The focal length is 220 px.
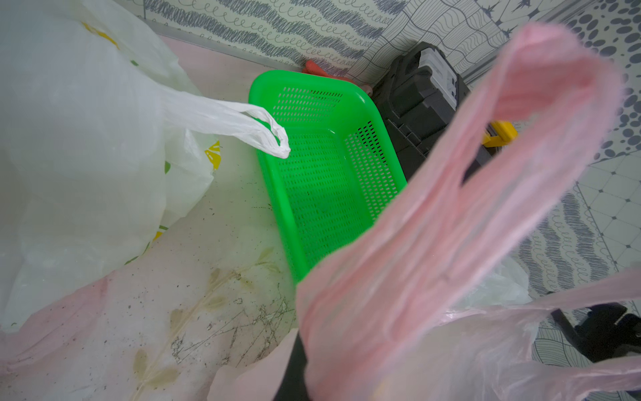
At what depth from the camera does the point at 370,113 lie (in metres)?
0.43

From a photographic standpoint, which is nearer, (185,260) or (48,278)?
(48,278)

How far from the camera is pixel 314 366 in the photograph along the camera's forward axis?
0.07m

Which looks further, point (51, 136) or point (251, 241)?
point (251, 241)

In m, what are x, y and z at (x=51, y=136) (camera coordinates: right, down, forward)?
(-0.136, -0.028, 0.115)

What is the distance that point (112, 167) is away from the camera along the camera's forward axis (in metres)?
0.14

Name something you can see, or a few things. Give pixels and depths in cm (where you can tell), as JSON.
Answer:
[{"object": "green basket", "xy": [322, 181], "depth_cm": 43.2}, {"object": "pink bag", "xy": [450, 243]}]

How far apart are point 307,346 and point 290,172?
337mm

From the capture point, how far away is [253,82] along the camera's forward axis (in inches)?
11.54

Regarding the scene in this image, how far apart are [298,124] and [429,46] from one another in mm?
317

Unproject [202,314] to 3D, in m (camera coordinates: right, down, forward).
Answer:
(-0.137, 0.136, 0.273)

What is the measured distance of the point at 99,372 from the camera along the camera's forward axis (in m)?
0.21

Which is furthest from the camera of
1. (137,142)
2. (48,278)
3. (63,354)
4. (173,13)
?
(173,13)

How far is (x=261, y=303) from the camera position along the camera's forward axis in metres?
0.31

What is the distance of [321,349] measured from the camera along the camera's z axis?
7.0 cm

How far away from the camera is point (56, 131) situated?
0.378ft

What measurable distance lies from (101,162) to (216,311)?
8.51 inches

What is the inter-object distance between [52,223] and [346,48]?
1.740 ft
